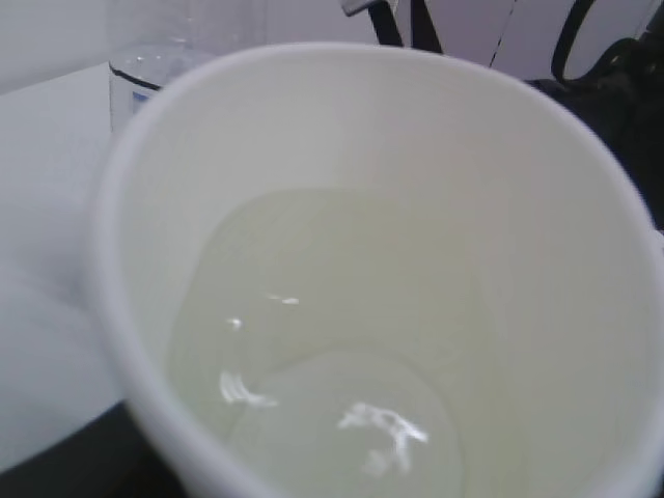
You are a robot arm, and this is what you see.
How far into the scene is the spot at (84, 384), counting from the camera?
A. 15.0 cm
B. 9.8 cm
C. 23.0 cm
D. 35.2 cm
C

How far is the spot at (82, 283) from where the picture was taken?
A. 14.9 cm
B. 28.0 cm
B

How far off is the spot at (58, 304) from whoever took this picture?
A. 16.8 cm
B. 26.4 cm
B

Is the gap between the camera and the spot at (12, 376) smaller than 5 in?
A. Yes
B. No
B

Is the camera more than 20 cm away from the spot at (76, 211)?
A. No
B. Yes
B

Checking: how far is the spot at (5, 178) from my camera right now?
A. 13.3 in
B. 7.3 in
A

